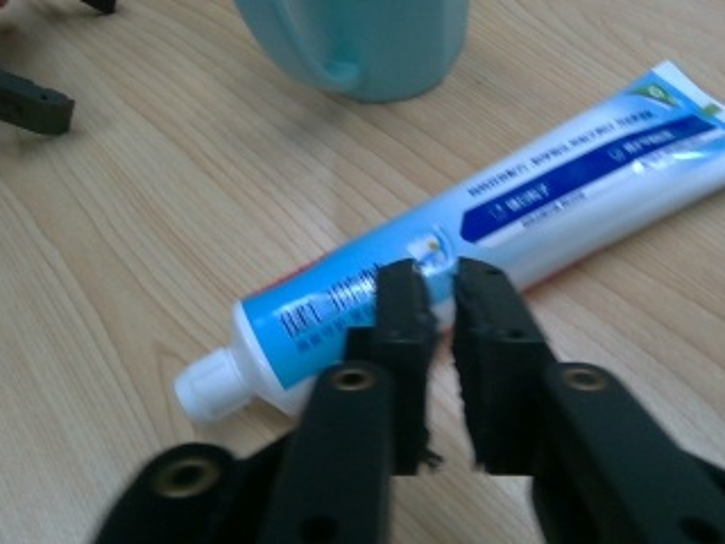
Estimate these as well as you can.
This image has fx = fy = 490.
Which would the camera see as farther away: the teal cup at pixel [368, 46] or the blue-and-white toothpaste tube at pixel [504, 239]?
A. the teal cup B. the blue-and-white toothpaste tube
A. the teal cup
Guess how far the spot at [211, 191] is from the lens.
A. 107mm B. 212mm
B. 212mm
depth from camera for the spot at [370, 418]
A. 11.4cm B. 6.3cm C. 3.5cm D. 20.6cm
B. 6.3cm
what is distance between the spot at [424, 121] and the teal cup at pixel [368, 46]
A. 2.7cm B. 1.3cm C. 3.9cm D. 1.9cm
C. 3.9cm
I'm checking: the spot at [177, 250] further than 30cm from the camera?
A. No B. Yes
A. No
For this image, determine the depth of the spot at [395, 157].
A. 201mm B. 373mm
A. 201mm
